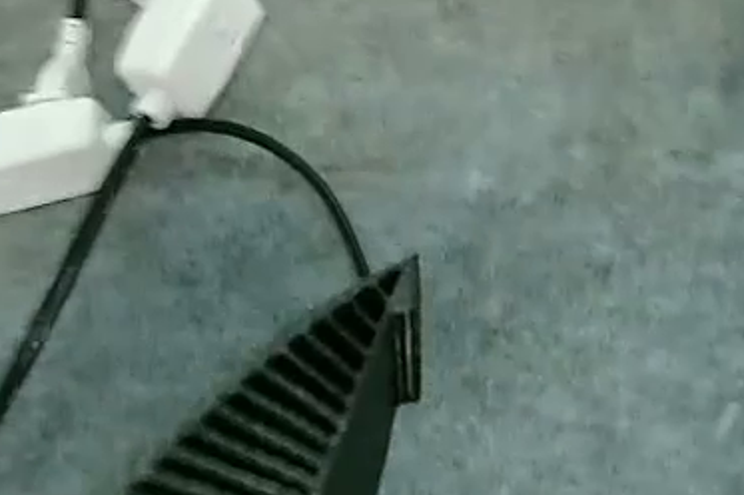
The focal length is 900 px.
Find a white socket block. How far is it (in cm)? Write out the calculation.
Position in the image: (36, 154)
Endpoints: (21, 106), (44, 203)
Span in pixels = √((44 - 21)² + (203 - 106)²) = 100 px
Actual span ≈ 3.1 cm
Distance from the camera = focal length · actual span / span in pixels = 900 · 3.1 / 100 = 27.9 cm
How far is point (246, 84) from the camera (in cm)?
28.8
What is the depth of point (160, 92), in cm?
26.4
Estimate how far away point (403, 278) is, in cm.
12.3
